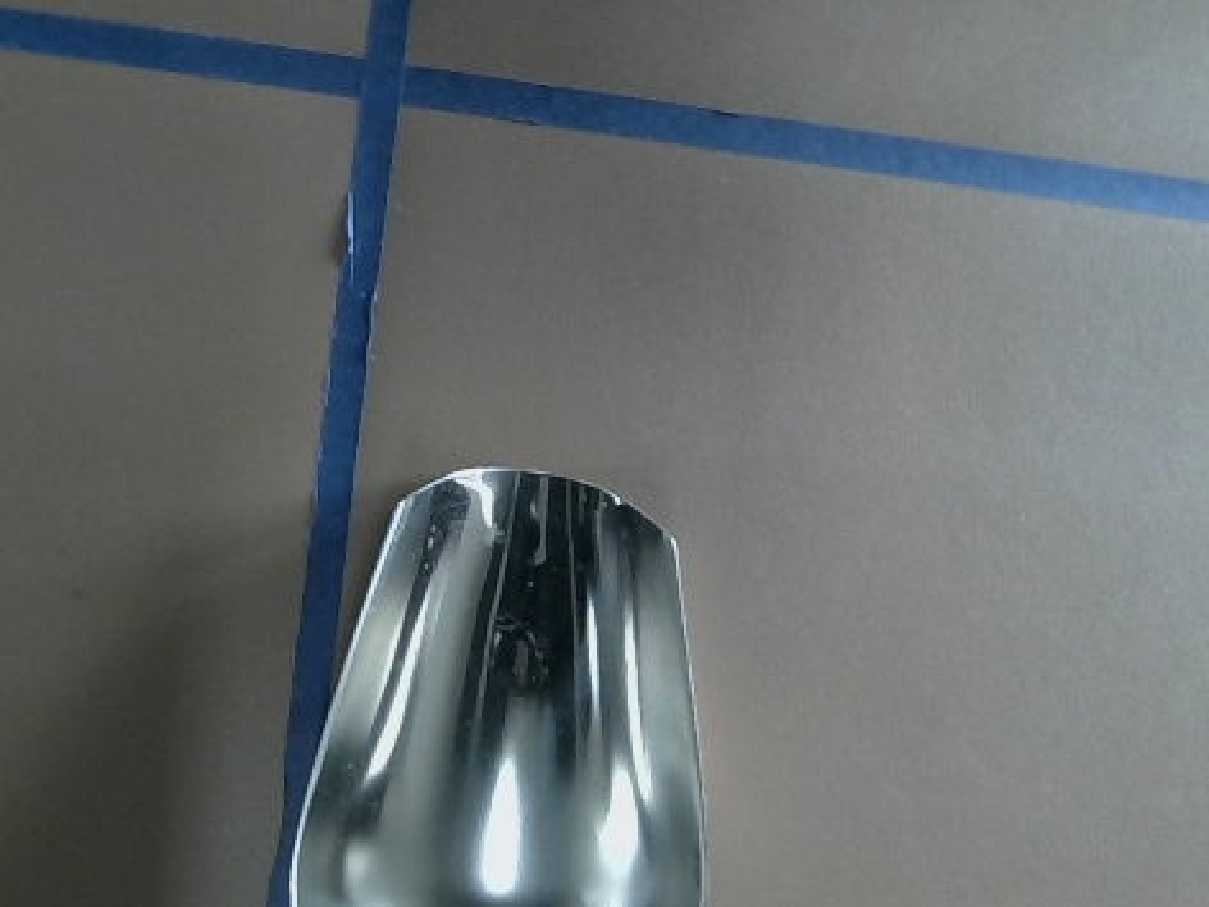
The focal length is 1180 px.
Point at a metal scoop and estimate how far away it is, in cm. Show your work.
Position in the image: (498, 882)
Edges: (300, 828), (700, 828)
Size in pixels = 700 − 300 = 400 px
True size ≈ 10.0 cm
Distance from the camera = focal length × true size ÷ size in pixels = 1180 × 10.0 ÷ 400 = 29.5 cm
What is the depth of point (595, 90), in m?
0.306
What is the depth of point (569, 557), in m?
0.298
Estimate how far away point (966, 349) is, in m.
0.318
